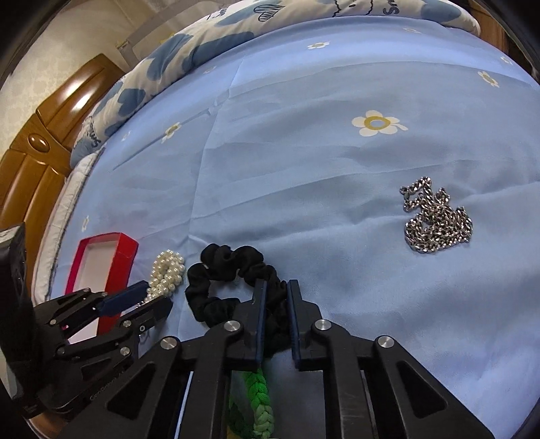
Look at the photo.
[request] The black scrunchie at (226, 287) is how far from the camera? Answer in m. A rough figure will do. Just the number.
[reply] 0.15
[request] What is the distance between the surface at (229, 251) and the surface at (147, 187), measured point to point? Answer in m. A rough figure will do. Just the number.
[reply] 0.21
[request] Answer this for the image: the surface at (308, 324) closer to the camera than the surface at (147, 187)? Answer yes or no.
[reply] Yes.
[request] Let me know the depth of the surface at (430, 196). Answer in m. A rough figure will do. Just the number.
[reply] 0.12
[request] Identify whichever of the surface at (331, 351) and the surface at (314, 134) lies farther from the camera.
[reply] surface at (314, 134)
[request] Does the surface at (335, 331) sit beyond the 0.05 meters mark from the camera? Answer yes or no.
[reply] Yes.
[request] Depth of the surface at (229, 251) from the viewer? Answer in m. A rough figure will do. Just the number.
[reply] 0.14
